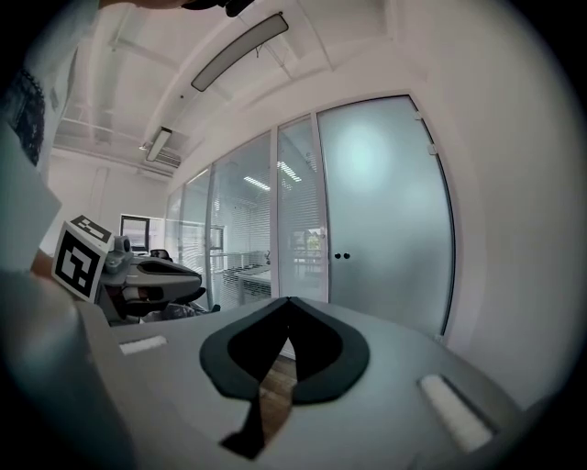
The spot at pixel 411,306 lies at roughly 625 mm from the camera.
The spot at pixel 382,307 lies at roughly 714 mm from the camera.
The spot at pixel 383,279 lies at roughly 730 mm from the camera.
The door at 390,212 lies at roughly 741 mm from the camera.
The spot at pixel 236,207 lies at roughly 1335 mm from the camera.
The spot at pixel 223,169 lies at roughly 1509 mm from the camera.
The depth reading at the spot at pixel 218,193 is 1507 mm.
